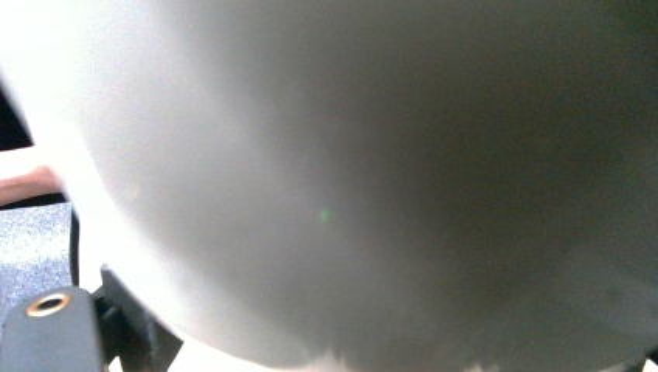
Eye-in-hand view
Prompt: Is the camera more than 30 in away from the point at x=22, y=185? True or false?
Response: false

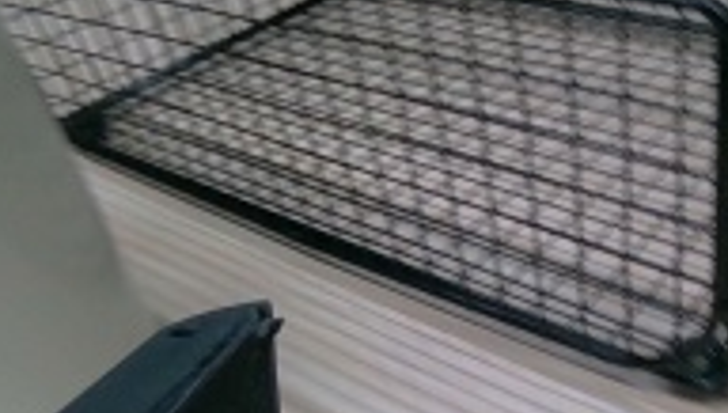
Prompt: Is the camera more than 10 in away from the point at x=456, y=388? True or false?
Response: false

